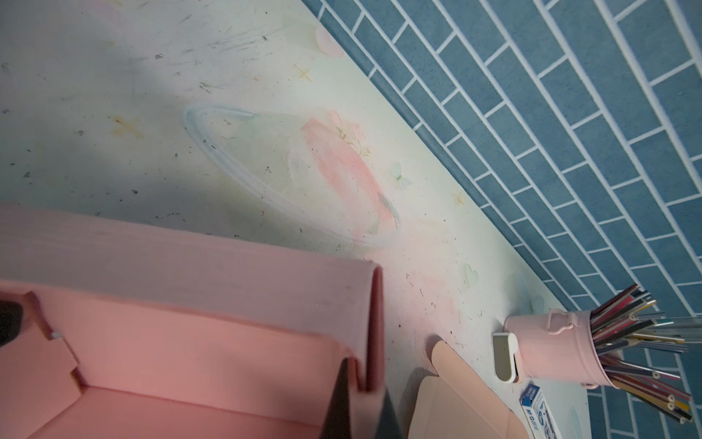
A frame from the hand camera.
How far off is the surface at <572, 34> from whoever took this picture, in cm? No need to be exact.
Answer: It's roughly 32 cm from the lens.
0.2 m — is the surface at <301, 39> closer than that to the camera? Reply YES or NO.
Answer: NO
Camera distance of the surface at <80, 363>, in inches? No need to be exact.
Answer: Approximately 5 in.
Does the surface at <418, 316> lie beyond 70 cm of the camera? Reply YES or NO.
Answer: NO
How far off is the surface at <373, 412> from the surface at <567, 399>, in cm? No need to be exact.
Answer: roughly 62 cm
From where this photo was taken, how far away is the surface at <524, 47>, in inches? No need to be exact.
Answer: Depth: 14 in.
